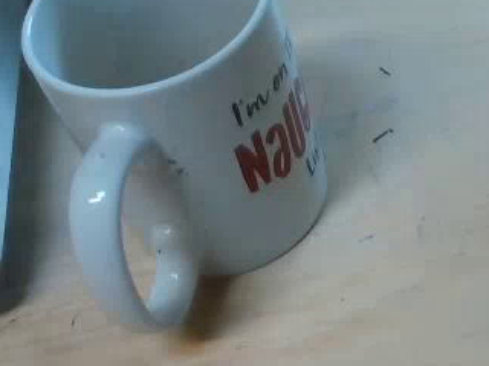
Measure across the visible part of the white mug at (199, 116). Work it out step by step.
True span: about 7.9 cm
Edges: (78, 148), (305, 90)
Span in pixels = sqrt((305 - 78)^2 + (148 - 90)^2) = 234 px
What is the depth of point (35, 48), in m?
0.298
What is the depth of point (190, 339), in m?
0.339
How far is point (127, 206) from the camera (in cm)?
32.0
